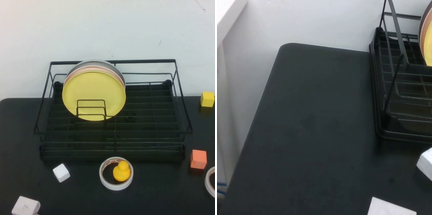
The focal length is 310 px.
How do the point at (249,14) and the rack seen at (395,84) compare, which is closer to the camera?
The rack seen at (395,84).

How do the point at (424,200) and the point at (345,41) compare, which is closer to the camera?
The point at (424,200).

How do the point at (406,50) and the point at (305,151) compare, which is closer to the camera?
The point at (305,151).

I'm wondering how far the point at (406,50) is from the rack seen at (395,84). Roughly is fine.
0.24 metres.

What distance separates the point at (285,104) from the camera? Roughly is fine.
0.53 metres.

What distance separates the point at (305,151) from the point at (383,130)? Roughly is fine.
0.13 metres.

Range to the point at (383,130)? Roughly is fine.
0.48 metres.

